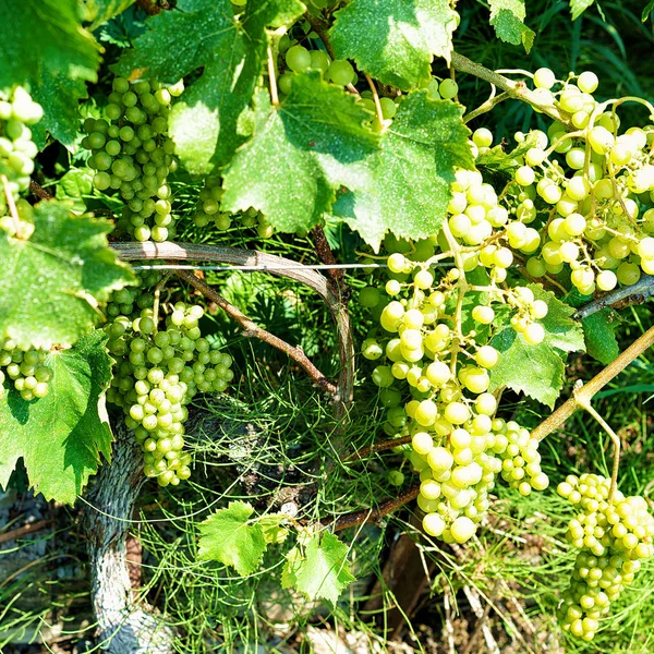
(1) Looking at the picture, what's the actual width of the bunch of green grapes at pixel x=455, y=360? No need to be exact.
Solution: 115mm
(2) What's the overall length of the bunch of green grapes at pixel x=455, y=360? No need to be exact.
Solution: 237mm
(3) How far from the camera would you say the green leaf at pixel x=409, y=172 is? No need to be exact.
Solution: 730mm
